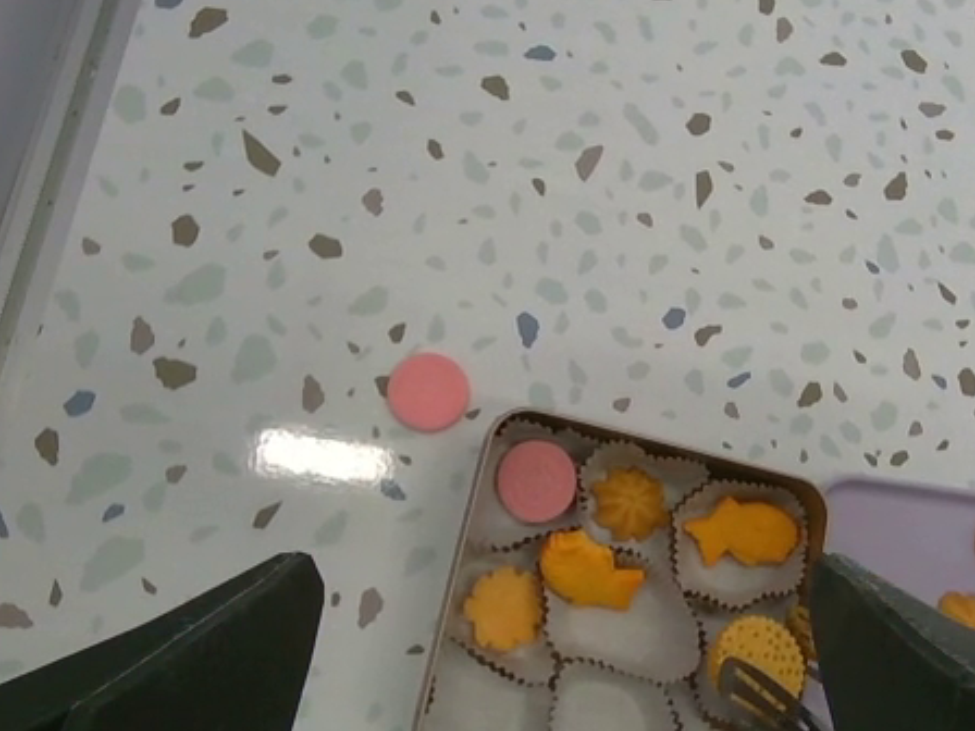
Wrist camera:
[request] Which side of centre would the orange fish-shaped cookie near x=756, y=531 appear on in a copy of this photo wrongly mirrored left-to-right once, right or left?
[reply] left
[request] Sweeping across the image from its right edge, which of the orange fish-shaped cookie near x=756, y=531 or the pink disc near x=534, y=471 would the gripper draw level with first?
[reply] the orange fish-shaped cookie
